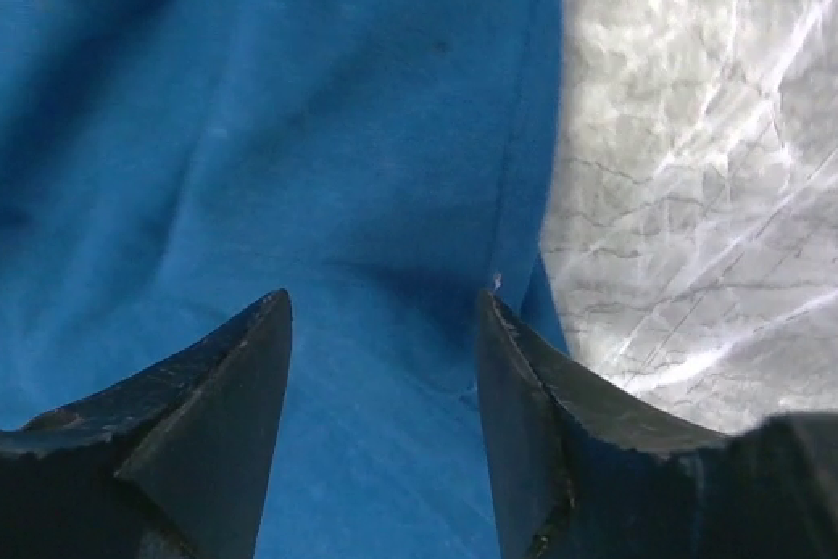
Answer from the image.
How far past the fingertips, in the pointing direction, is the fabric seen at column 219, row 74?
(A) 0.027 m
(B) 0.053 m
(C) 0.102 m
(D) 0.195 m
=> (B)
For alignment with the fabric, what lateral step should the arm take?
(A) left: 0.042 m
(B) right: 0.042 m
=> (A)
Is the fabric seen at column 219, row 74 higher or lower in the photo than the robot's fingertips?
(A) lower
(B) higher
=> (B)
